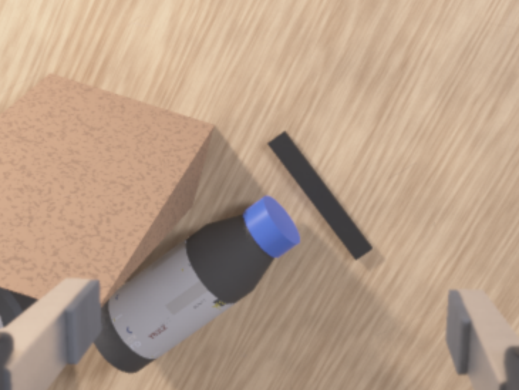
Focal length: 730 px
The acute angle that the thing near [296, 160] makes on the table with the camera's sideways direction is 52 deg.
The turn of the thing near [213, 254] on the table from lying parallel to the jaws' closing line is 39 deg.
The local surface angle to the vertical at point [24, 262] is 19 deg.
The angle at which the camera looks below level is 72 deg.
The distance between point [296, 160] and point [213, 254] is 7 centimetres.
